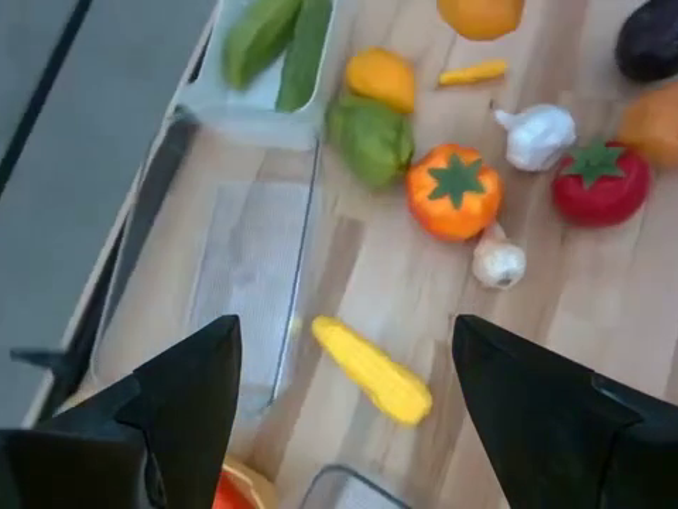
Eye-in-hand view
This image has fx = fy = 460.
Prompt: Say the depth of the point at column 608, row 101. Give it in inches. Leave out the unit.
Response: 17.3

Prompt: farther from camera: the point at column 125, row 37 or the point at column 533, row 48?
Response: point at column 125, row 37

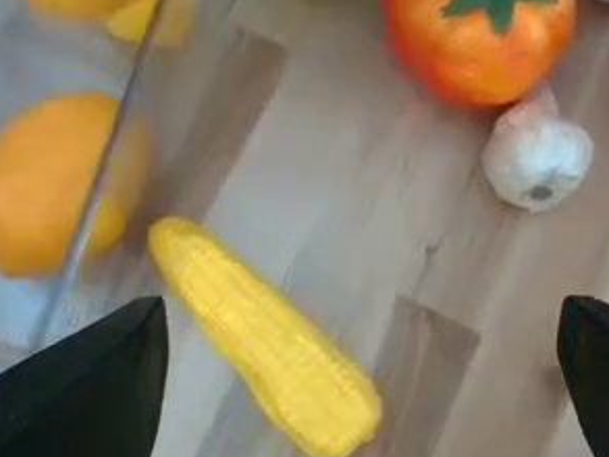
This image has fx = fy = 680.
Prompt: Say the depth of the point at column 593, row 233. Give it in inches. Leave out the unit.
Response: 12.0

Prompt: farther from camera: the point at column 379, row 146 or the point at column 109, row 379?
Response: point at column 379, row 146

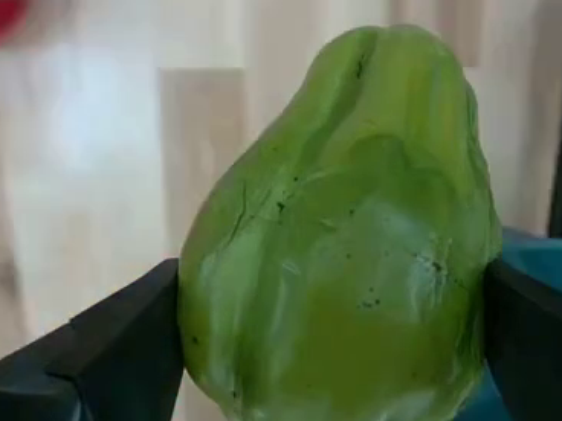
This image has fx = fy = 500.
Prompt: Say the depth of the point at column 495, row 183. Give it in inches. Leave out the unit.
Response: 11.7

